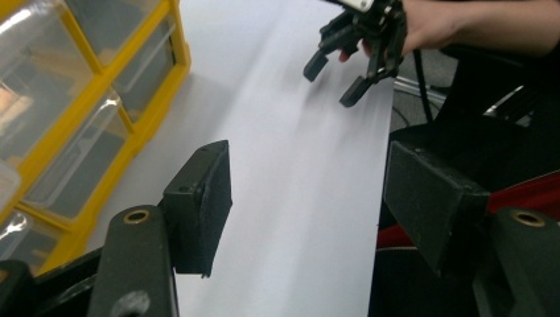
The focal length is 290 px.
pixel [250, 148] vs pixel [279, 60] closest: Pixel [250, 148].
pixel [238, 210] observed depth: 33.6cm.
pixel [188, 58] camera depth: 40.0cm.
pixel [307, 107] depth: 42.1cm.
